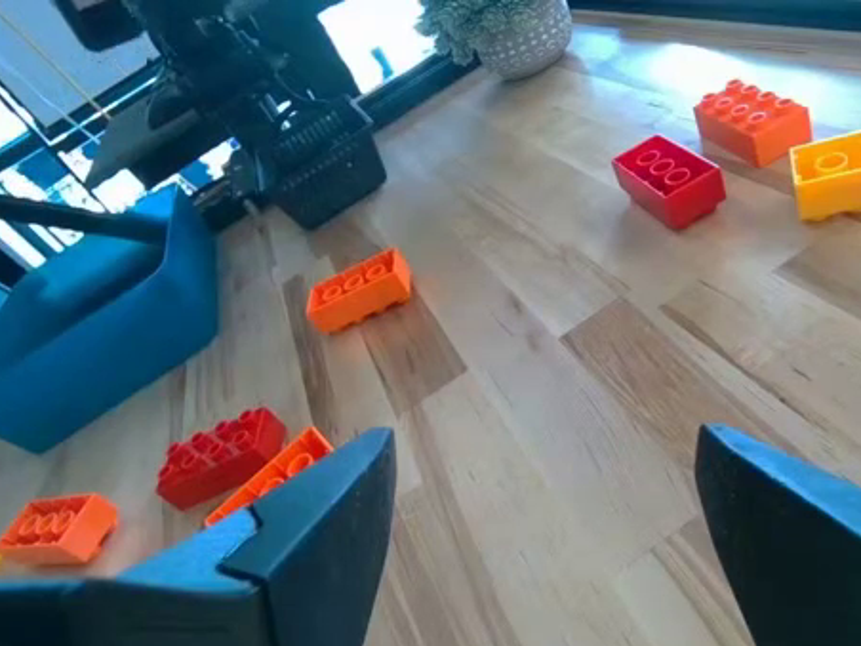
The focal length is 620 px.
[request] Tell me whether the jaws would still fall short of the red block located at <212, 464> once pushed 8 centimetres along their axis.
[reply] Yes
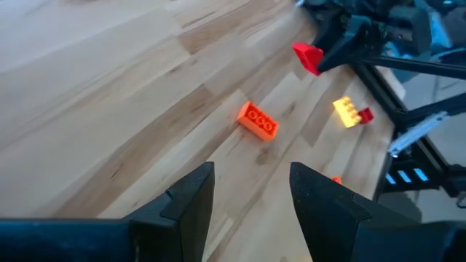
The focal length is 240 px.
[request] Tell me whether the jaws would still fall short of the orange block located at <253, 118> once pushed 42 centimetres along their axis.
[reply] No
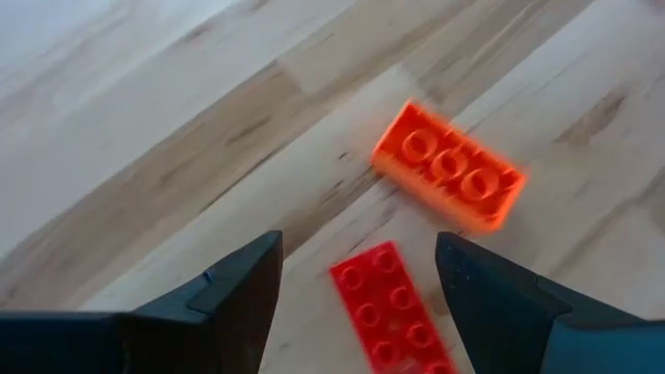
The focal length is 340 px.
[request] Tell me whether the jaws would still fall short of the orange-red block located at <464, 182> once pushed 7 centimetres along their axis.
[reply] No
